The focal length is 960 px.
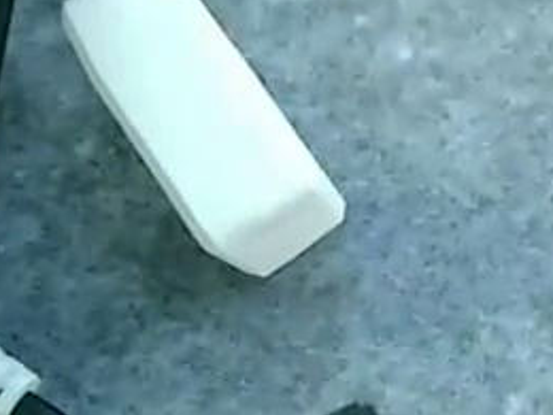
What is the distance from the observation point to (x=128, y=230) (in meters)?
0.18

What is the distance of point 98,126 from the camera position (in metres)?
0.18

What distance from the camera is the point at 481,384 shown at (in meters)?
0.17

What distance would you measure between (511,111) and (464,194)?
0.70 inches

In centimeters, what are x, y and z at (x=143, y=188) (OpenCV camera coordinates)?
(-2.3, -0.3, 17.7)

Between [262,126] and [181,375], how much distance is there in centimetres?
5.0

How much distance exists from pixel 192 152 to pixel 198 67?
0.01 metres

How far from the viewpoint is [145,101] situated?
0.15 m

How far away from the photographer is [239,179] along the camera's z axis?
146mm

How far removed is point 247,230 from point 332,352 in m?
0.03

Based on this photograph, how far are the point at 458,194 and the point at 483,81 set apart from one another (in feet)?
0.07

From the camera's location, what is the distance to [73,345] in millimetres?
174

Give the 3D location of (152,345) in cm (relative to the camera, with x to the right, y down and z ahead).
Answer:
(-2.1, 2.4, 17.2)

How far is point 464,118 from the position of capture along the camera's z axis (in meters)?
0.17

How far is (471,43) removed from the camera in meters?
0.17

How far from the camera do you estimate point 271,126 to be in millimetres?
146

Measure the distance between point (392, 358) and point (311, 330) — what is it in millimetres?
15

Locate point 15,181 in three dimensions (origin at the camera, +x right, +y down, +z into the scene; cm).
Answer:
(-4.4, -0.4, 17.9)
